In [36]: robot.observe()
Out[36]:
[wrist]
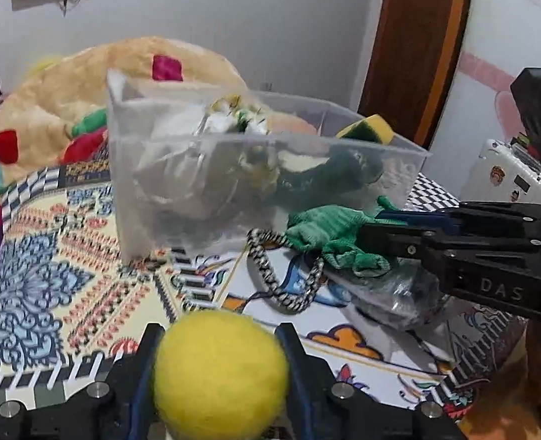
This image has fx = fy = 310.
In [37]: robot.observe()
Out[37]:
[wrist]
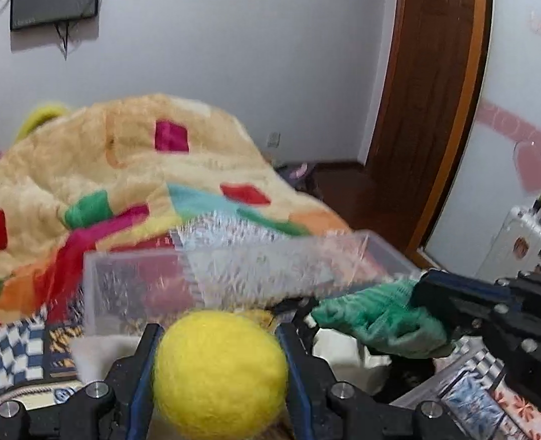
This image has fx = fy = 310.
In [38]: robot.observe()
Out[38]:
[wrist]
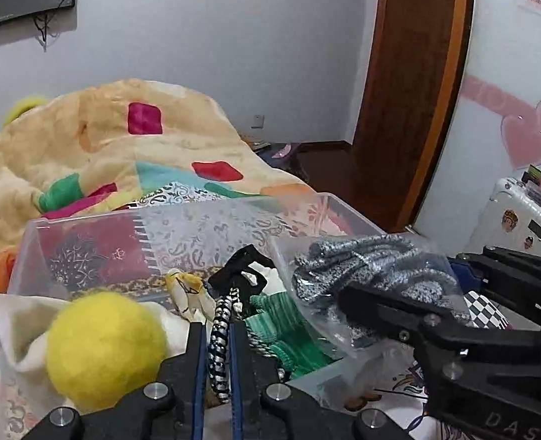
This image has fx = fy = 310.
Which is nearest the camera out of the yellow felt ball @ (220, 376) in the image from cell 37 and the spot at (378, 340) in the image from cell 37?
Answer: The yellow felt ball @ (220, 376) in the image from cell 37
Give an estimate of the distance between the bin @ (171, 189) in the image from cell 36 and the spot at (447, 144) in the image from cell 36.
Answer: 1.412 meters
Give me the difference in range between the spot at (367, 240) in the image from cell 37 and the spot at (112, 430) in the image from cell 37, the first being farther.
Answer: 0.243 meters
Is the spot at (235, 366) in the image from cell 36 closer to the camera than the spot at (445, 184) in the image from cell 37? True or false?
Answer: True
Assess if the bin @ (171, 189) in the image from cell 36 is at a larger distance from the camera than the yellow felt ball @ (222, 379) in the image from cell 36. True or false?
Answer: True
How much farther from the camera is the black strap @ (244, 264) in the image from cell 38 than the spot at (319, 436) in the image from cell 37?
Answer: 0.182 meters
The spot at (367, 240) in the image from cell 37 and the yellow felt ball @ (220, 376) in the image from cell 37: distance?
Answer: 0.249 meters
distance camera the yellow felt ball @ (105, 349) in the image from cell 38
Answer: 0.083 meters
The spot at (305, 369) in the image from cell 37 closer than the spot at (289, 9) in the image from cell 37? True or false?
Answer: True
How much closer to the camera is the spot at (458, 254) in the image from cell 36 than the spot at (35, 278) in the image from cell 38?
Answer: 0.024 meters
